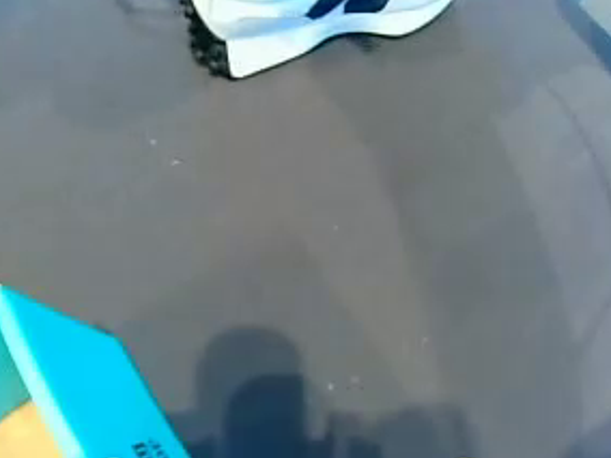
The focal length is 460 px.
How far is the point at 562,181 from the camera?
357 mm

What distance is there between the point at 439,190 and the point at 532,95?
0.162 m

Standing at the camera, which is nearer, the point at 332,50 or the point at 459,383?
the point at 459,383

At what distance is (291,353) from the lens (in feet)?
0.946

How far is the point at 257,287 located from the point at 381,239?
94 millimetres

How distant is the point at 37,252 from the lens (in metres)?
0.302

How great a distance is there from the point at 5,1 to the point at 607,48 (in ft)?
2.374

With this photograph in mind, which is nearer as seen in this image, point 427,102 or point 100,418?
point 100,418

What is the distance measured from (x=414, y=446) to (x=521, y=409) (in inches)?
3.44

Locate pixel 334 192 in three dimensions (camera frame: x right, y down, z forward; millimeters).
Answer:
(21, -27, 333)

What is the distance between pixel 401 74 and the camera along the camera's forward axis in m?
0.383

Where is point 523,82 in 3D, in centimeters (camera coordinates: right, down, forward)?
(21.2, -15.0, 39.6)

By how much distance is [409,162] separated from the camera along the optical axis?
1.143ft

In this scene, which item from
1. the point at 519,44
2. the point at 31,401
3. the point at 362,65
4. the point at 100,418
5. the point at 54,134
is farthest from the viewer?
the point at 519,44

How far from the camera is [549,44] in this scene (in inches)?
16.71

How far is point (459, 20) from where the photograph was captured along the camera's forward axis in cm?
42.0

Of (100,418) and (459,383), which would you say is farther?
(459,383)

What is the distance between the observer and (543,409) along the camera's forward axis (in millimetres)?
284

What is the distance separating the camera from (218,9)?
308mm

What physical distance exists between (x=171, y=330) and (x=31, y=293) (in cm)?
11.5

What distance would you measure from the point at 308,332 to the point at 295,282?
35 mm

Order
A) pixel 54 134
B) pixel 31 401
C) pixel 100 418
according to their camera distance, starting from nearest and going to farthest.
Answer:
pixel 100 418 → pixel 31 401 → pixel 54 134

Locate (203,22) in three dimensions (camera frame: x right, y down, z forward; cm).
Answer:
(-7.8, -16.5, 32.7)
